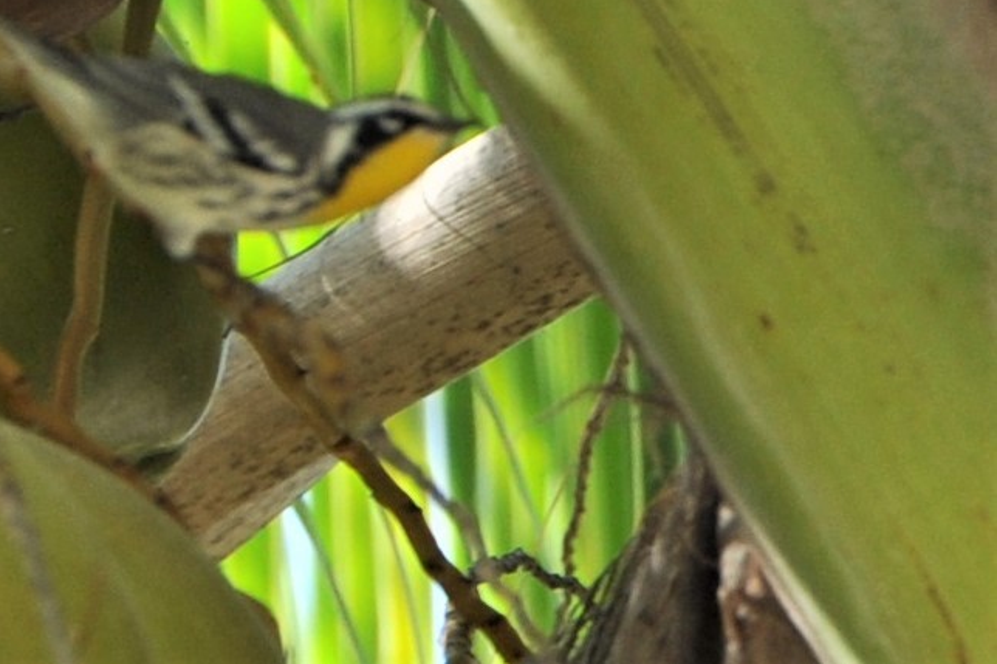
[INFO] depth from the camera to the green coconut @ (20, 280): 1.094 m
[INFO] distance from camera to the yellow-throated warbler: 0.796 m
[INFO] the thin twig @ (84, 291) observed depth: 0.890 m
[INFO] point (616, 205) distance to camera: 0.773 m
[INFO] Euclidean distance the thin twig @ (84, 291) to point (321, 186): 0.092 m
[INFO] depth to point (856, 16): 0.792 m
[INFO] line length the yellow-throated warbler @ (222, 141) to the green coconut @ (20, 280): 0.309 m
